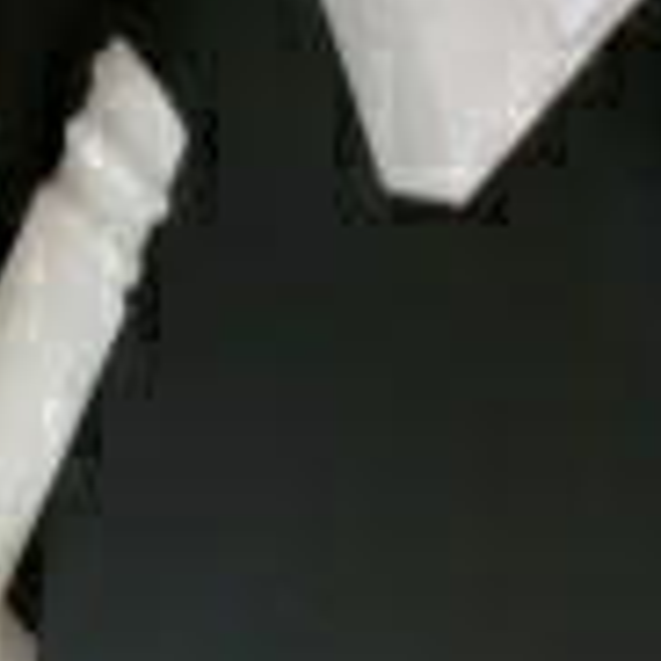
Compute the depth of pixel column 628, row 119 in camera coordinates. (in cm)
around 18.8 cm
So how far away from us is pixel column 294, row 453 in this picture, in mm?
around 176 mm
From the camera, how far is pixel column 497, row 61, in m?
around 0.148 m
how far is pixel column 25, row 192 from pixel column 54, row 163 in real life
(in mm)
around 5 mm
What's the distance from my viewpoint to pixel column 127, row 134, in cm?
around 14.6 cm
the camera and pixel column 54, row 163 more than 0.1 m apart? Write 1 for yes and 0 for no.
1
